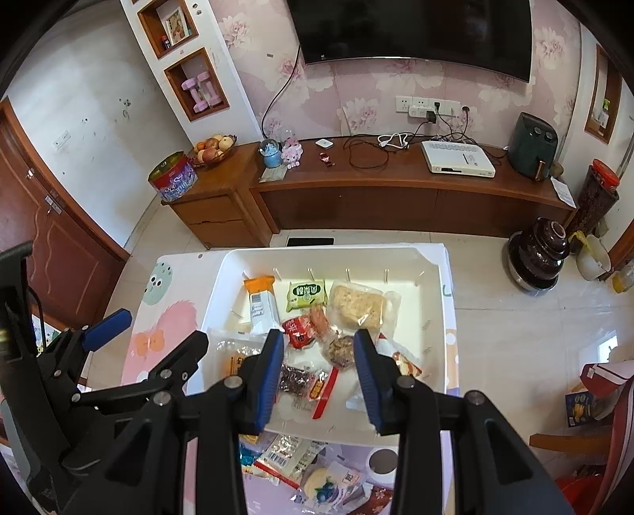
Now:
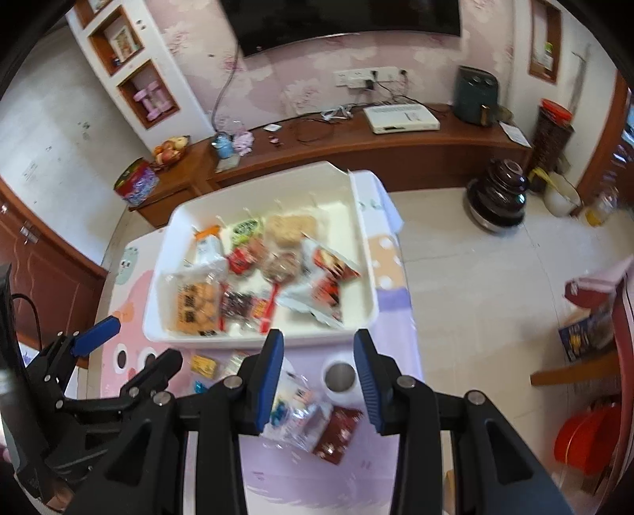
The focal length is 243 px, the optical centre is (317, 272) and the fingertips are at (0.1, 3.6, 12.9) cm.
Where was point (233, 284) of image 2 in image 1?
[288, 356]
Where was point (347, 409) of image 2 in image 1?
[385, 489]
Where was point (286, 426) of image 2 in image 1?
[332, 503]
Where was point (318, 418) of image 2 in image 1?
[359, 494]
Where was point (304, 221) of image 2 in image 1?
[374, 302]
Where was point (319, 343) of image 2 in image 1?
[370, 435]
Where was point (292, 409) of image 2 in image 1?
[340, 490]
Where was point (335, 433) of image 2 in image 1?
[371, 508]
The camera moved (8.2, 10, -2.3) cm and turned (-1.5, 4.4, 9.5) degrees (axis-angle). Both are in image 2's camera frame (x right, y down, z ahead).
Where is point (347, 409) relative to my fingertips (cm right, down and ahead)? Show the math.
Match in image 1: (385, 489)
Lens distortion: too large to triangulate
Depth ≈ 24.7 cm
Right of the camera ≈ 3.4 cm
Down from the camera ≈ 15.8 cm
From the fingertips = (right, down, depth) - fingertips = (3.4, 15.8, 24.7) - (0.1, 3.6, 12.9) = (3.3, 12.2, 11.8) cm
Between the fingers? no
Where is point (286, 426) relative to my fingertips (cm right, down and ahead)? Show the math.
Match in image 1: (332, 503)
Lens distortion: too large to triangulate
Depth ≈ 22.4 cm
Right of the camera ≈ -3.4 cm
Down from the camera ≈ 16.6 cm
From the fingertips = (right, down, depth) - fingertips = (-3.4, 16.6, 22.4) - (0.1, 3.6, 12.9) = (-3.5, 13.0, 9.5) cm
Between the fingers? no
